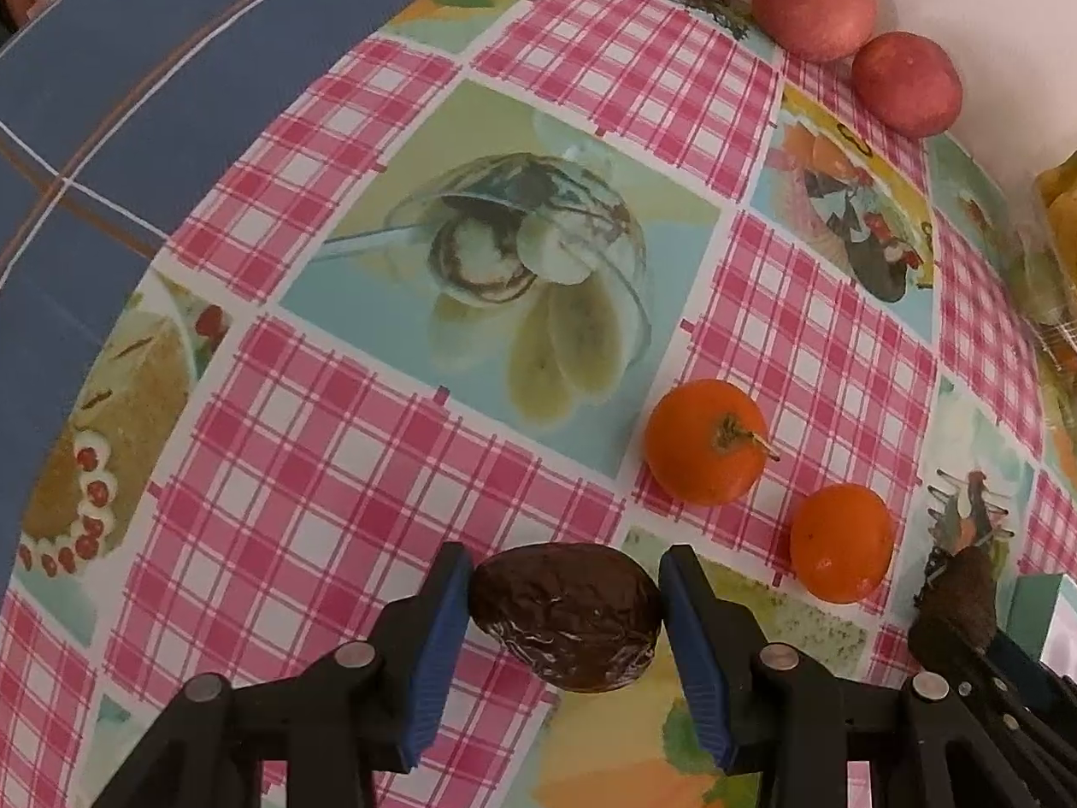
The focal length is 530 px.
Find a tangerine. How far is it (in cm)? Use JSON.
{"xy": [705, 450], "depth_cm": 13.2}
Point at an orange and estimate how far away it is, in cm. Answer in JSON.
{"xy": [843, 527], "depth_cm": 13.9}
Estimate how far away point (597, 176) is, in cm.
17.4
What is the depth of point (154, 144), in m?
0.134
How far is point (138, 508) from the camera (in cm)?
11.3
